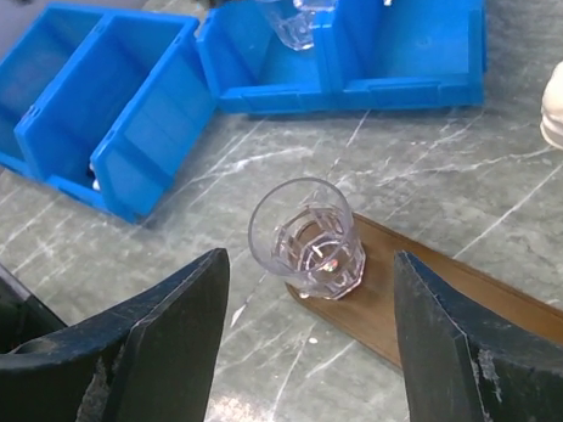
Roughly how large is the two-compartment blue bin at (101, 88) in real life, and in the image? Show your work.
Physical size ≈ 24.5 cm
Opposite edges: (46, 182), (145, 13)
Apparent size = √((145 - 46)² + (182 - 13)²) = 196 px
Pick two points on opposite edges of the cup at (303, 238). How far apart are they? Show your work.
Physical size ≈ 10.7 cm
Opposite edges: (285, 183), (322, 297)
Apparent size = √((322 - 285)² + (297 - 183)²) = 120 px
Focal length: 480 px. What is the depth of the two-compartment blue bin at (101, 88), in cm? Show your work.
Depth = focal length · physical size / apparent size = 480 · 24.5 / 196 = 60.0 cm
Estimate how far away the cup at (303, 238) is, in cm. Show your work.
Depth = focal length · physical size / apparent size = 480 · 10.7 / 120 = 42.8 cm
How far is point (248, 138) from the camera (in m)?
0.593
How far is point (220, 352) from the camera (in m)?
0.471
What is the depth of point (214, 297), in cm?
13.0
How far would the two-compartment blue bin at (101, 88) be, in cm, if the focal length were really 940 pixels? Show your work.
Depth = focal length · physical size / apparent size = 940 · 24.5 / 196 = 117.5 cm
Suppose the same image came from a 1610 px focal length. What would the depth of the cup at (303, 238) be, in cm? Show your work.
Depth = focal length · physical size / apparent size = 1610 · 10.7 / 120 = 143.6 cm
